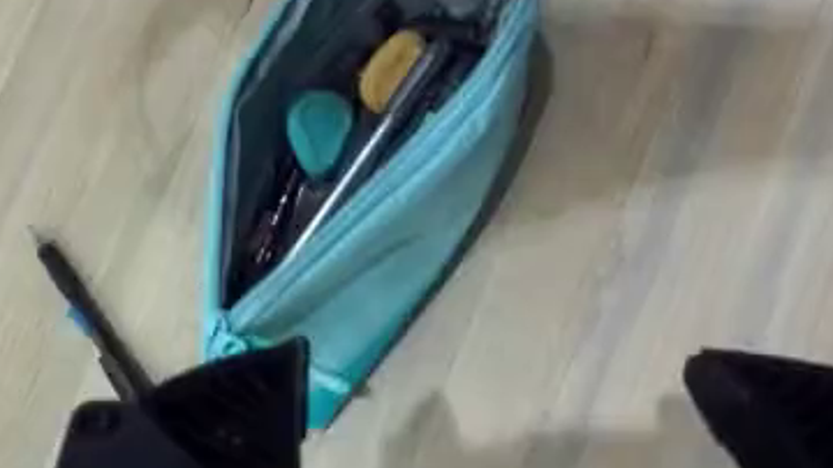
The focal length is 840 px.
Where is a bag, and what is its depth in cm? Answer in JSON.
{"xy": [338, 297], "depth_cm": 35.3}
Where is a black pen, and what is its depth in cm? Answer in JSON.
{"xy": [121, 367], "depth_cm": 44.4}
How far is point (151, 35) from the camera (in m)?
0.49
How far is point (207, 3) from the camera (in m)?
0.48
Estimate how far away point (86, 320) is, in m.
0.45
